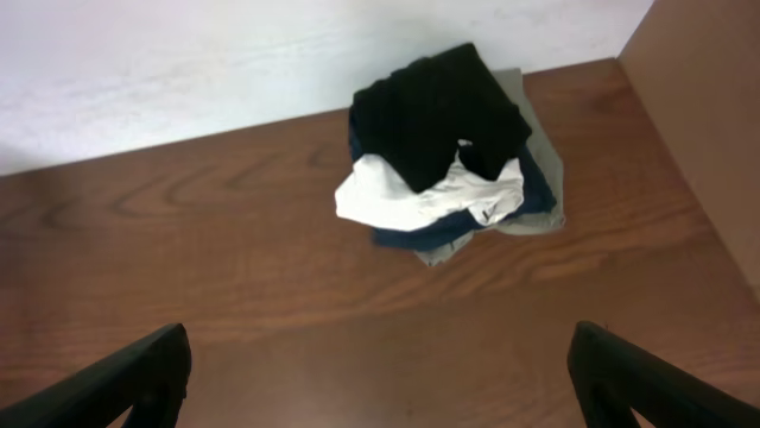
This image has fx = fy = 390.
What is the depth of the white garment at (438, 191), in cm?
53.3
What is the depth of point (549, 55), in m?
0.641
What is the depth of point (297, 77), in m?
0.589
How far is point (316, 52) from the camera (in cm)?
55.3
